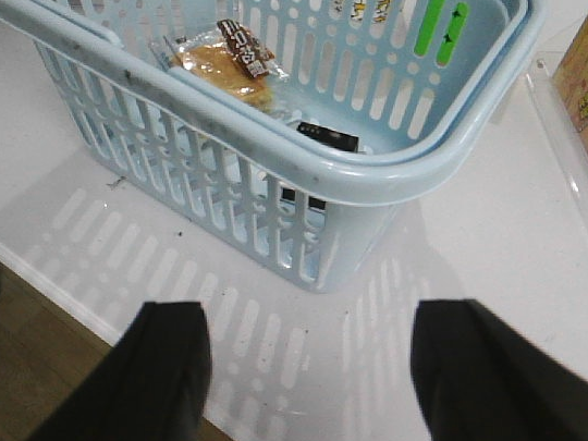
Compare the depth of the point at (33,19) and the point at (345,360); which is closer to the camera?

The point at (33,19), by the look of it.

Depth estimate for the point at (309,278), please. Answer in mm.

Its depth is about 387mm.

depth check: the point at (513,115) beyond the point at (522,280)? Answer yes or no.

Yes

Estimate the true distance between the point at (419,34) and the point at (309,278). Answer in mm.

Somewhere around 199mm.

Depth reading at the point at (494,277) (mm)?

The depth is 424mm.

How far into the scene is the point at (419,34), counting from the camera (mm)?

The point at (419,34) sits about 396mm away.

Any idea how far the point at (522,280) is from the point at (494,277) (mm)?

Estimated: 21mm.

